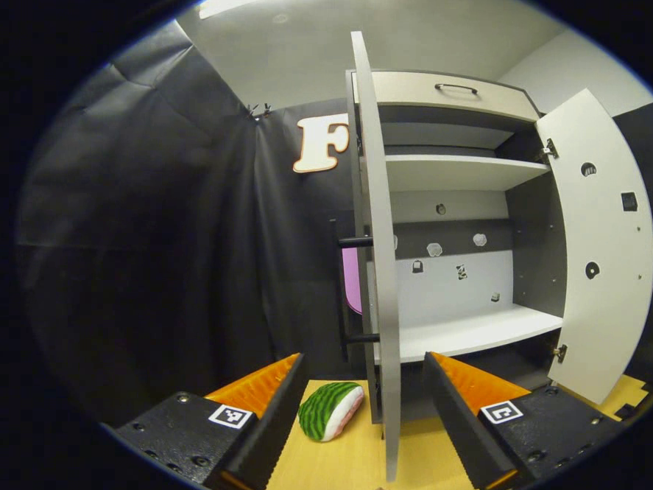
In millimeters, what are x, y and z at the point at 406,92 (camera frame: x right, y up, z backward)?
(75, 184, -188)

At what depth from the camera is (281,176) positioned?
1.979ft

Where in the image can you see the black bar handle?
(341, 297)

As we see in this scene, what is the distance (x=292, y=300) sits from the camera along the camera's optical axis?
1.954 feet

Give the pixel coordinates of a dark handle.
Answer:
[439,87]

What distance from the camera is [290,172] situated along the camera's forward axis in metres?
0.600

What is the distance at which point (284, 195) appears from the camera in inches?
23.71

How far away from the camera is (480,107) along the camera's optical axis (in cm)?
18.3

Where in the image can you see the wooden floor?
(347, 465)

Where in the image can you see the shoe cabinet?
(458, 244)

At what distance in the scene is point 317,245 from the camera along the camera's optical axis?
59.1cm

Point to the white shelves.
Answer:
[472,331]

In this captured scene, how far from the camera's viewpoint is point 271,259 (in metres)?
0.598

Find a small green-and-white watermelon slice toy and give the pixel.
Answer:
(331, 411)

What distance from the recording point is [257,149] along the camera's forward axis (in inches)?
24.82
